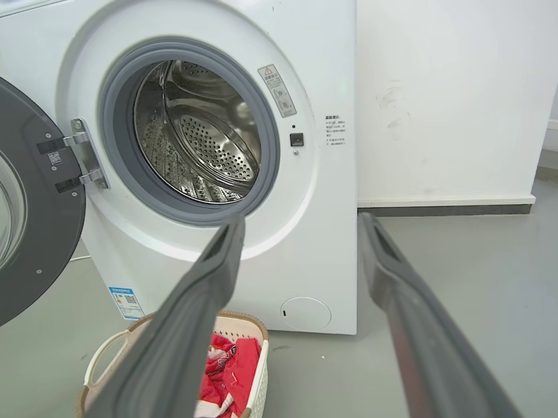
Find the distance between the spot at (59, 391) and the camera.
65.4 cm.
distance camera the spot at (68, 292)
98.2 cm.
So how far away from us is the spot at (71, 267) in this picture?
111.7 cm.
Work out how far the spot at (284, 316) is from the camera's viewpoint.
65.4 cm.
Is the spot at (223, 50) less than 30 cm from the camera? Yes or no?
No.
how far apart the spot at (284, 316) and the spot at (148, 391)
63.4 cm.
